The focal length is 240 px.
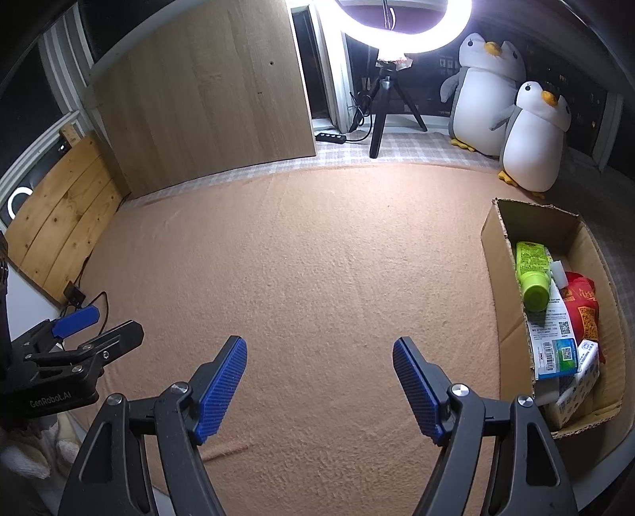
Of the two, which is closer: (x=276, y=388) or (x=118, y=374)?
(x=276, y=388)

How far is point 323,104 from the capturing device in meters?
0.475

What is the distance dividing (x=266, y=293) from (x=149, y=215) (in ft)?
1.346

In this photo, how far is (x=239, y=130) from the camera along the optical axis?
414 mm

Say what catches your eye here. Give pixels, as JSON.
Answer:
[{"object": "green bottle", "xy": [534, 278]}, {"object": "white carton", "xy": [554, 341]}, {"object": "red packet", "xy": [584, 310]}, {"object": "tissue pack", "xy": [578, 381]}]

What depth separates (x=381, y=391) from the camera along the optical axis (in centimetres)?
20.1

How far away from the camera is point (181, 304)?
298mm

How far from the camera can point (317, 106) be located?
482 millimetres

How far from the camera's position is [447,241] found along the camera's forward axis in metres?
0.278

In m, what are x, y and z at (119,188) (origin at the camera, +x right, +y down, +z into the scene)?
(-0.620, -0.269, 0.539)

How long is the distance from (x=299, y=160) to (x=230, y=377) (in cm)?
44.7

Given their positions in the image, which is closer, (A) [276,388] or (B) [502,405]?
(B) [502,405]

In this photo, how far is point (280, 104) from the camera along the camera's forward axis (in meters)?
0.372

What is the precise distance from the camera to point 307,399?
8.23 inches

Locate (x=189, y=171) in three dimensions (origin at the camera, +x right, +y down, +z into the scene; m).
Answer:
(-0.306, -0.247, 0.487)

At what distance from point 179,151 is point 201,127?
87 mm

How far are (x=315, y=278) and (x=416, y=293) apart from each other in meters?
0.116

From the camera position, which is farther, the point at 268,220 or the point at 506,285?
the point at 268,220
